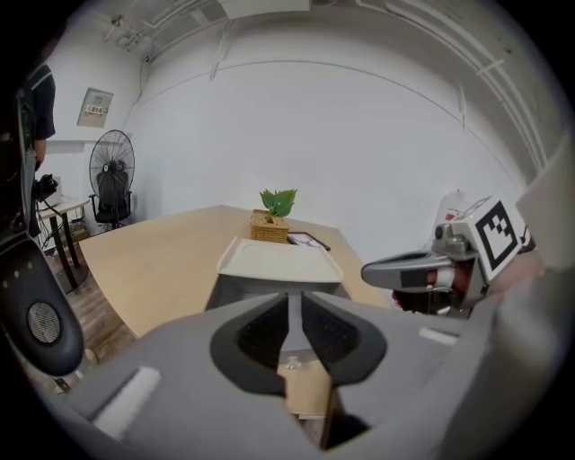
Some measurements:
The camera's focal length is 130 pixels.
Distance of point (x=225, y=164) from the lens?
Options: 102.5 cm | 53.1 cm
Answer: 102.5 cm
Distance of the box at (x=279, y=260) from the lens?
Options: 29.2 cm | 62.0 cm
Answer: 29.2 cm
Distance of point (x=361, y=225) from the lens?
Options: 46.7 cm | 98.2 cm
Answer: 98.2 cm
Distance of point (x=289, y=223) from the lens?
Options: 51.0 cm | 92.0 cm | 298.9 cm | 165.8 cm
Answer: 92.0 cm
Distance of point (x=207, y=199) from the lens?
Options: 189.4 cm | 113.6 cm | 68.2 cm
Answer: 113.6 cm
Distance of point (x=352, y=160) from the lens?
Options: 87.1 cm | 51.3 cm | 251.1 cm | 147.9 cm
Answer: 87.1 cm
